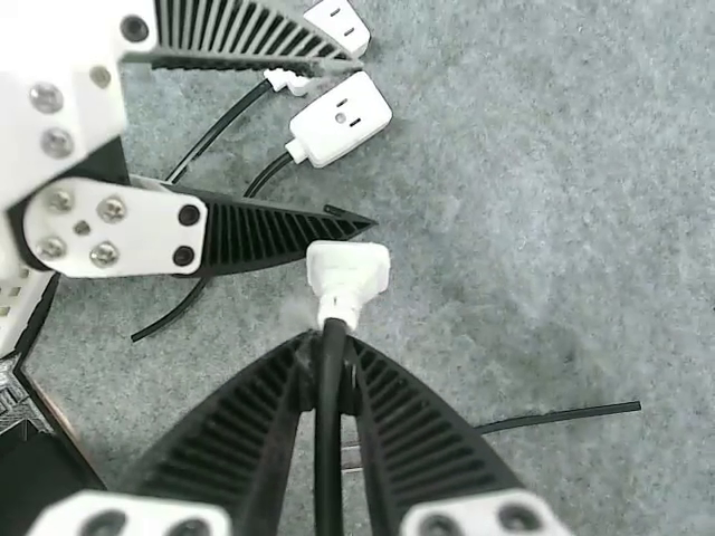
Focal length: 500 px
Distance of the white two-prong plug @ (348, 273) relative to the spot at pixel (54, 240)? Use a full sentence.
The spot at pixel (54, 240) and the white two-prong plug @ (348, 273) sit about 74 mm from each other.
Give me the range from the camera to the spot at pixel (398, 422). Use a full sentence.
The estimated depth of the spot at pixel (398, 422) from the camera is 99 mm.
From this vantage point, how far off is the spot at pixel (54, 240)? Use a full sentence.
The spot at pixel (54, 240) has a depth from the camera of 117 mm.
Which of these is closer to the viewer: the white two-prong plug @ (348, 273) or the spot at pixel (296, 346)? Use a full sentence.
Of the white two-prong plug @ (348, 273) and the spot at pixel (296, 346), the shallower in depth is the spot at pixel (296, 346).
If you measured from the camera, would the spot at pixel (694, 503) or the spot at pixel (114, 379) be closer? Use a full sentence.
The nearer to the camera, of the spot at pixel (694, 503) and the spot at pixel (114, 379), is the spot at pixel (114, 379).
